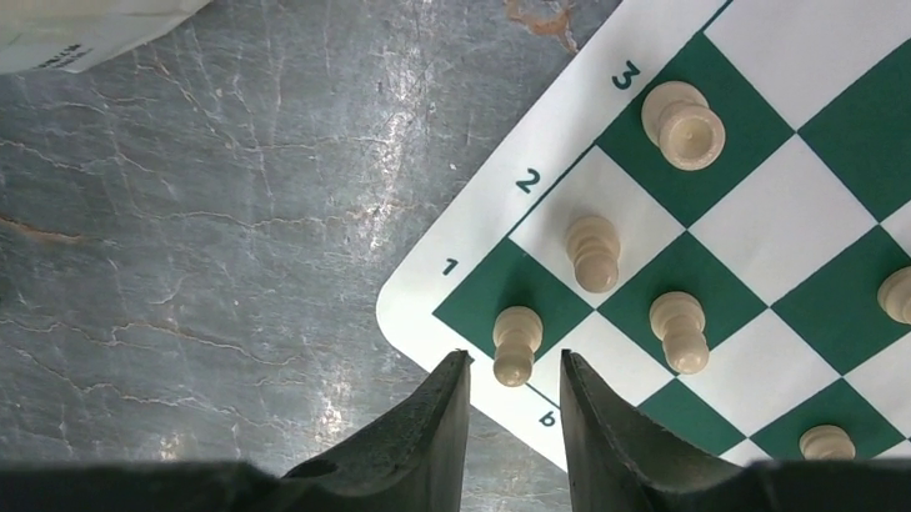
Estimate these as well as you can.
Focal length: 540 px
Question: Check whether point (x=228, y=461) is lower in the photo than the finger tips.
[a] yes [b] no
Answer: [a] yes

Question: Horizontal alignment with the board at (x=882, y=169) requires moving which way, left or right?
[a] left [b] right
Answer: [b] right

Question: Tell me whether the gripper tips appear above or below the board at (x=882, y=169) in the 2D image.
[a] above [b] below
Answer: [b] below

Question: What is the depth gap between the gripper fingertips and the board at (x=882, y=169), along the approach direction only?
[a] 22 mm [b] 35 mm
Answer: [b] 35 mm

